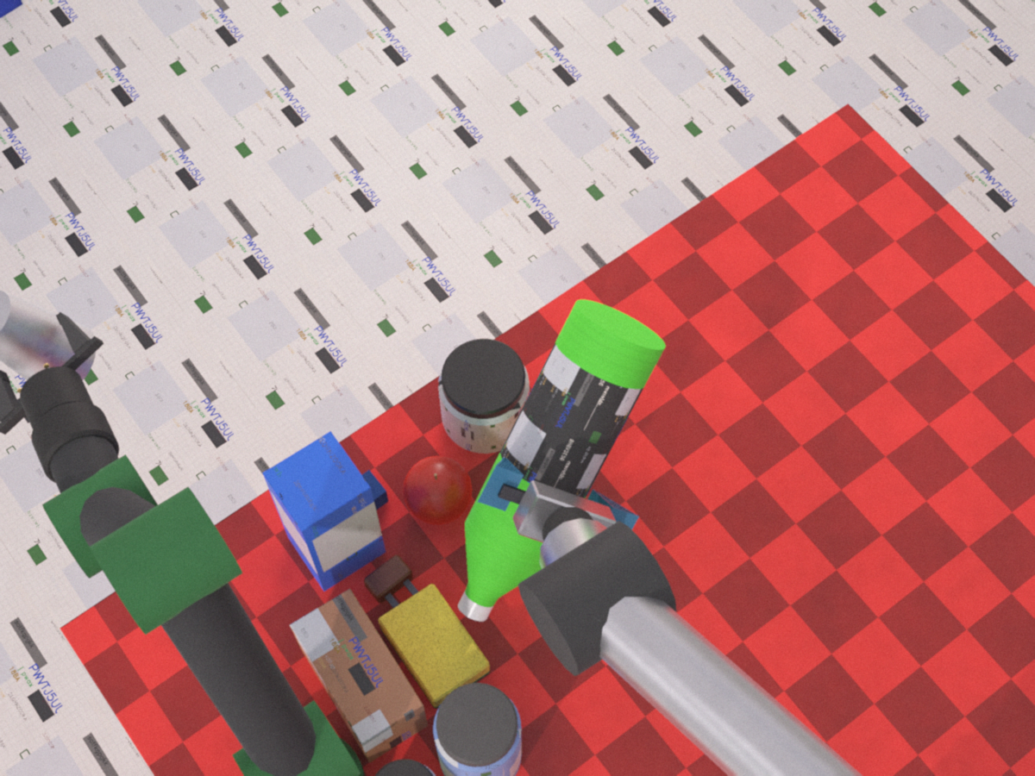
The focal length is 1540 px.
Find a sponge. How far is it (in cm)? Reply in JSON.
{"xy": [434, 645], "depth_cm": 143.2}
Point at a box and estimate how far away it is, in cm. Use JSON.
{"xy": [360, 675], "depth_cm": 136.7}
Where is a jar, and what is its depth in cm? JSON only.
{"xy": [482, 394], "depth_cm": 146.8}
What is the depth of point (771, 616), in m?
1.474
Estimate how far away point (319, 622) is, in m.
1.387
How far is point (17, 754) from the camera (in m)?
2.040
